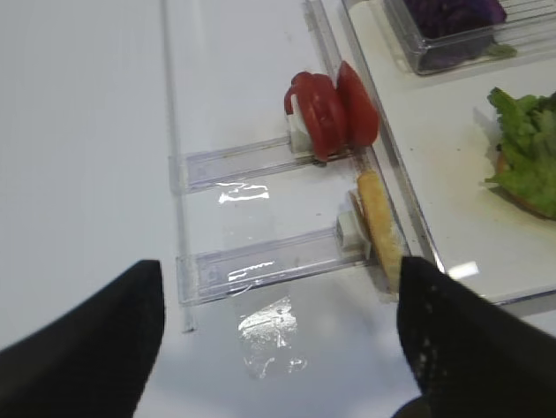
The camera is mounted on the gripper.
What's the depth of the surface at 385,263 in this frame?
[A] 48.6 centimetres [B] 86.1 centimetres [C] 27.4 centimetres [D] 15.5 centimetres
[C] 27.4 centimetres
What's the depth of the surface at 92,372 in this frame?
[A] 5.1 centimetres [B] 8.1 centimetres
[B] 8.1 centimetres
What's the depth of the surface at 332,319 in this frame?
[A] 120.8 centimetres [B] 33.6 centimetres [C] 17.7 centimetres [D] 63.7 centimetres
[B] 33.6 centimetres
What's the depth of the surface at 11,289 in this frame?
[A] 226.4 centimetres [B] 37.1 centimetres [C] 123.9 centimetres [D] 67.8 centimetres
[B] 37.1 centimetres
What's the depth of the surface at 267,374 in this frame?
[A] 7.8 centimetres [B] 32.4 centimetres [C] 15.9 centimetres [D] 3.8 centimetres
[B] 32.4 centimetres
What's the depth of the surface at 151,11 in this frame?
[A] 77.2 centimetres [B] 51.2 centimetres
[B] 51.2 centimetres
